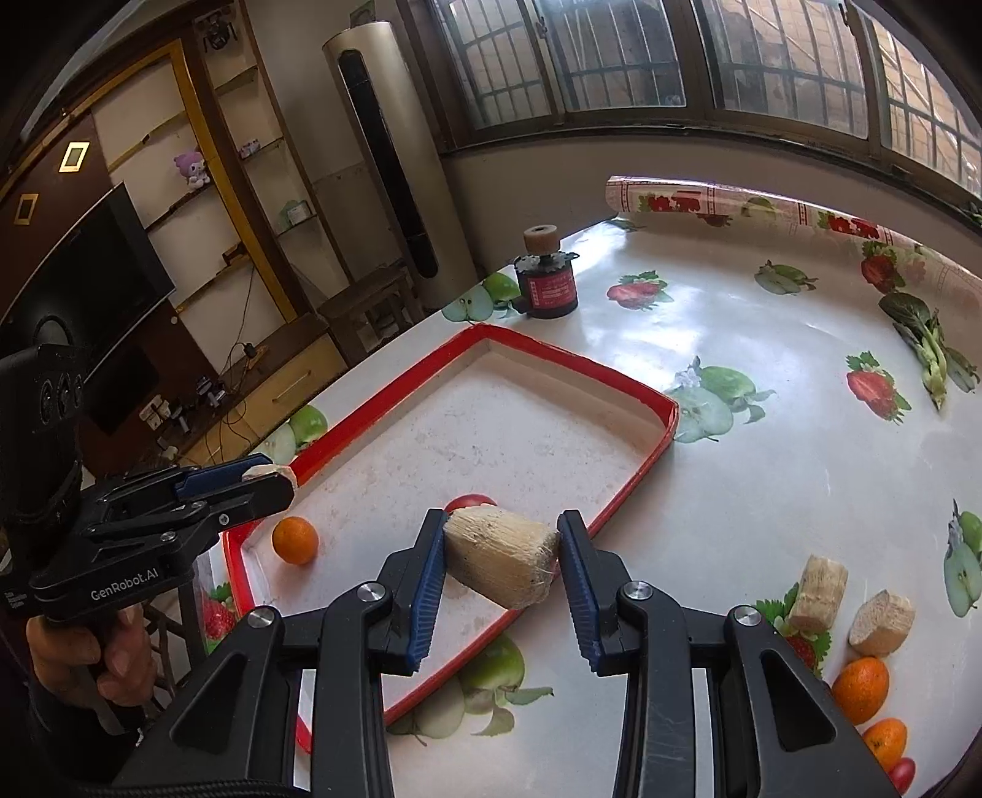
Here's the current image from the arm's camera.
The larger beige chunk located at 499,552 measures 3.4 cm across.
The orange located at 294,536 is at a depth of 22.3 cm.
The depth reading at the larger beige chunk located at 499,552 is 10.3 cm.
